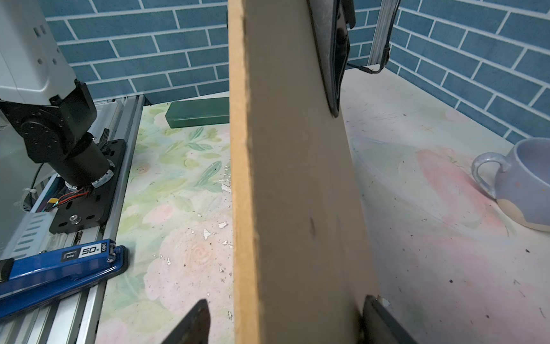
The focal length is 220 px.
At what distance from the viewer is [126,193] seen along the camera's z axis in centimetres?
36.8

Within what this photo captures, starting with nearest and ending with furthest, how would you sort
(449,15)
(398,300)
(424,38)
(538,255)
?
(398,300) → (538,255) → (449,15) → (424,38)

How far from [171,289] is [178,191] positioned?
152 mm

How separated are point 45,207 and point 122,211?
127mm

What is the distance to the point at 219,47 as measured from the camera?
60.3cm

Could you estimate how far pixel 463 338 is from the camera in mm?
205

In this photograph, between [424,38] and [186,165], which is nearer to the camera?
[186,165]

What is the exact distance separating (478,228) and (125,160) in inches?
23.46

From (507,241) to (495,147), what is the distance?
0.717ft

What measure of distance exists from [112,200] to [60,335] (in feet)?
0.582

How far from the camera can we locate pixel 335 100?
0.168m

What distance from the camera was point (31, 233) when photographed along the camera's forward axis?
0.320 m

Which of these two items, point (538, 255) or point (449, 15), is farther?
point (449, 15)

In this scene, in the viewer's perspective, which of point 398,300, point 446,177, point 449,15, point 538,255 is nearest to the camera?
point 398,300

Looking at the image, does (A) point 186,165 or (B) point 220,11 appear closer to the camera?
(A) point 186,165

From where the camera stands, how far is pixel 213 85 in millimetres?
657

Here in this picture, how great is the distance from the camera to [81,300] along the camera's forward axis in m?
0.255

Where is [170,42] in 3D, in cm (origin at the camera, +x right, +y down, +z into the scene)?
(-25.8, -30.0, 56.6)

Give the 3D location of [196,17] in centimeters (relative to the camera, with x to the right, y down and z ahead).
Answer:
(-18.7, -34.8, 55.1)

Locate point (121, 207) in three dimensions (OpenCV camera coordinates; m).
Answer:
(-0.244, 0.053, 0.350)

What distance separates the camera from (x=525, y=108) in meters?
0.410

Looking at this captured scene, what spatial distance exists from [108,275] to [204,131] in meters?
0.299

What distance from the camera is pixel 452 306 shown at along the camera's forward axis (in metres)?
0.224
